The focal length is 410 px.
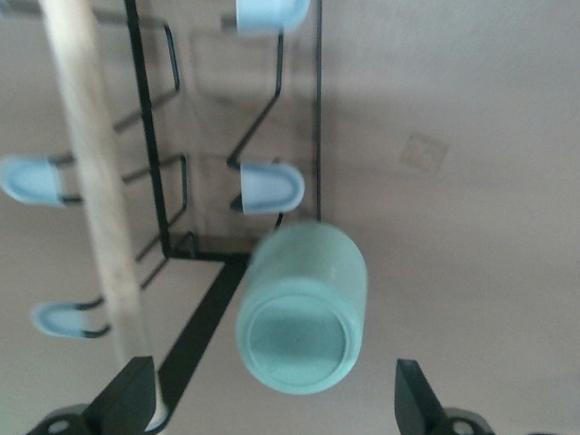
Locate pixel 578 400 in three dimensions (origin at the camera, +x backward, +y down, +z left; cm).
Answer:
(-35.1, 16.4, -25.8)

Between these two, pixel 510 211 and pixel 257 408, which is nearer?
pixel 510 211

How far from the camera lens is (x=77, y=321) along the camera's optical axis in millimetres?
193

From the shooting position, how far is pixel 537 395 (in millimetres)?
356

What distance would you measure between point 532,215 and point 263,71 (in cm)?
22.4

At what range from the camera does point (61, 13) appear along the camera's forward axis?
0.410 feet

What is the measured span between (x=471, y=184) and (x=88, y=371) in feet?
1.345

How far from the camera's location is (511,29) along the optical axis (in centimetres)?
25.3

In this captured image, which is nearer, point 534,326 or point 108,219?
point 108,219

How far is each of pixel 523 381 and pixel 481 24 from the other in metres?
0.299

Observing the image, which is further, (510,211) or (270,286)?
(510,211)

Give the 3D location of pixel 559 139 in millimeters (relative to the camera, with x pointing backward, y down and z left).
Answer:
(-273, -54, -186)

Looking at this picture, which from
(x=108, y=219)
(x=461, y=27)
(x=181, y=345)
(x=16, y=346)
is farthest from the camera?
(x=16, y=346)

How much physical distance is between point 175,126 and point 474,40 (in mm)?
217

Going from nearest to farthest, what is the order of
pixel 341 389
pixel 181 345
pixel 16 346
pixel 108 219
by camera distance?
pixel 108 219
pixel 181 345
pixel 341 389
pixel 16 346

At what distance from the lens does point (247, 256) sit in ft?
1.096

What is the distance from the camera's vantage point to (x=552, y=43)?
25.2 centimetres

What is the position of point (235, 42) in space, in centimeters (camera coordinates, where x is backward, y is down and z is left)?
(-28.2, -12.0, 3.7)

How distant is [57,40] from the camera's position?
127 millimetres

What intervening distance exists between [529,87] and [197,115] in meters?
0.232

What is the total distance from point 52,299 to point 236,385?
194 millimetres

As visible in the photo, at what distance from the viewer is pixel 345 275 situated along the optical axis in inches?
8.19

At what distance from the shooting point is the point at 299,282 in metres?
0.182
